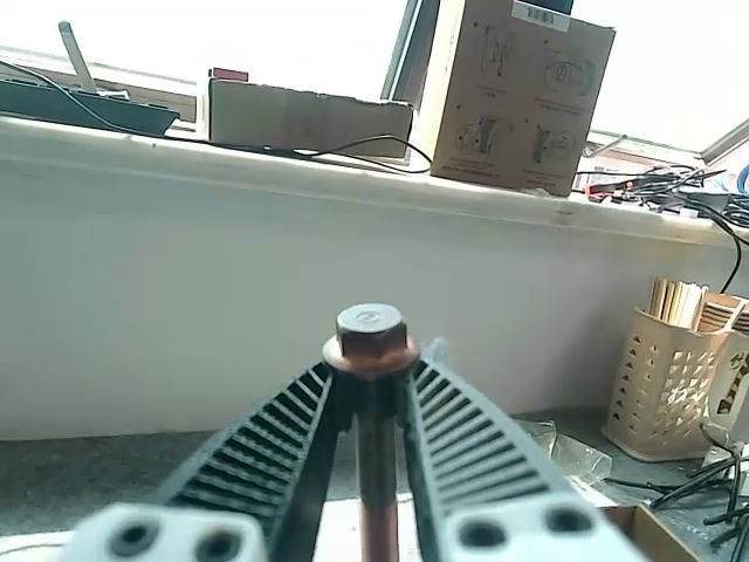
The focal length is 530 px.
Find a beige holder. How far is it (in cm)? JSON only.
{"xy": [670, 362], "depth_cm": 57.0}
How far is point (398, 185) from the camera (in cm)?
47.9
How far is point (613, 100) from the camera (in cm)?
124.6
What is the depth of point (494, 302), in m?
0.591
